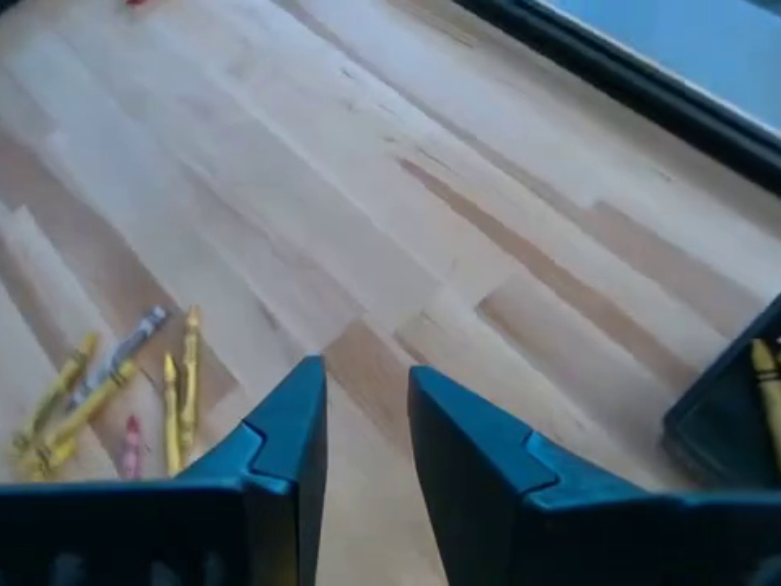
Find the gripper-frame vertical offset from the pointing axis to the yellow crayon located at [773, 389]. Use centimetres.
8.8 cm down
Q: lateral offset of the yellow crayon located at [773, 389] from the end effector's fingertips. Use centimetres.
22.1 cm to the right
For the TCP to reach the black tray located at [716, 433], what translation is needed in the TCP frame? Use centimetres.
19.1 cm to the right; 10.9 cm down; 13.5 cm forward
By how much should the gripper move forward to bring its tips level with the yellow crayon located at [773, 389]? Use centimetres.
14.4 cm
